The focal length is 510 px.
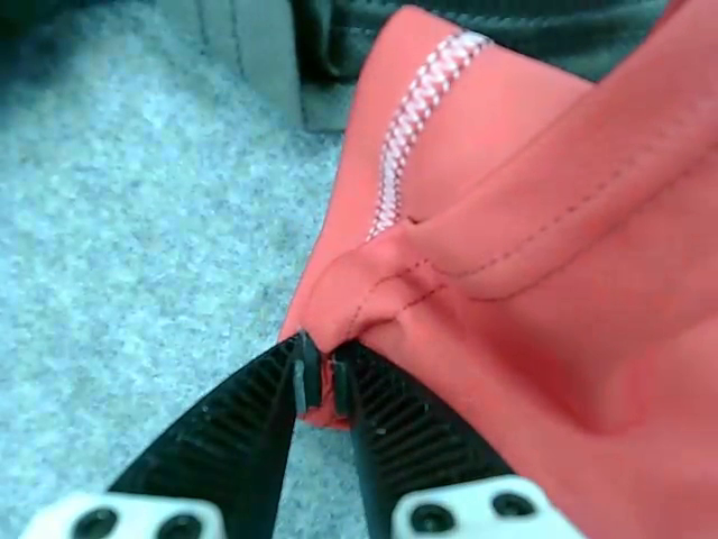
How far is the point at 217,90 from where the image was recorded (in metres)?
0.11

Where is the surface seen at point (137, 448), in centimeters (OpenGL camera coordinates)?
(-5.0, -4.5, -12.3)

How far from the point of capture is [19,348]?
0.12 m

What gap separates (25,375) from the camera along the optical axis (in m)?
0.12

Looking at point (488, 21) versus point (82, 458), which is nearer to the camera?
point (488, 21)

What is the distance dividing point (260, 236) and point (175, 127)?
0.03 metres

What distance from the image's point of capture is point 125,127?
11.0 cm

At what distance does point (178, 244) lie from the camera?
0.377 feet

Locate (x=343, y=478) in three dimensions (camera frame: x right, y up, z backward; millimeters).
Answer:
(-1, -54, -128)

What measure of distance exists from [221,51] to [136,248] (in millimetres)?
47

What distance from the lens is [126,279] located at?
0.12m

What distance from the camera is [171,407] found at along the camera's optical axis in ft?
0.40

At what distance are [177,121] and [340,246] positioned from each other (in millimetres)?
44

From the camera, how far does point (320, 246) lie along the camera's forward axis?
0.373ft

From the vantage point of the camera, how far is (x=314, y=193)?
0.375 feet

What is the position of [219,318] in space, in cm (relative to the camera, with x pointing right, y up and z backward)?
(-2.9, -1.3, -11.9)

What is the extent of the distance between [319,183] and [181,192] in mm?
30

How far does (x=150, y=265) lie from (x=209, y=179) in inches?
0.93
